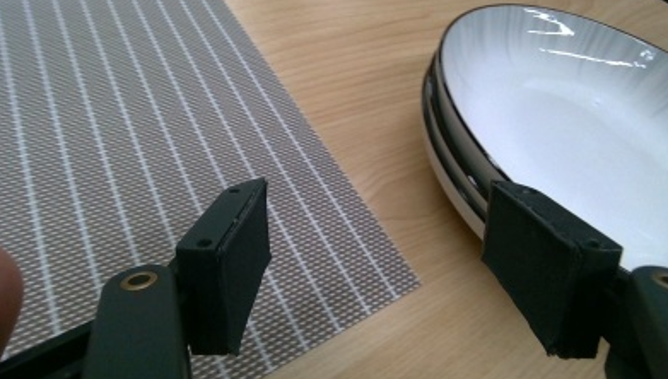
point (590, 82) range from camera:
21.0 cm
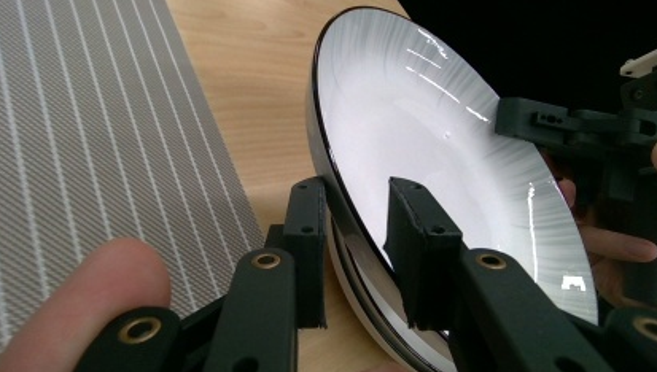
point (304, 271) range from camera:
7.7 cm
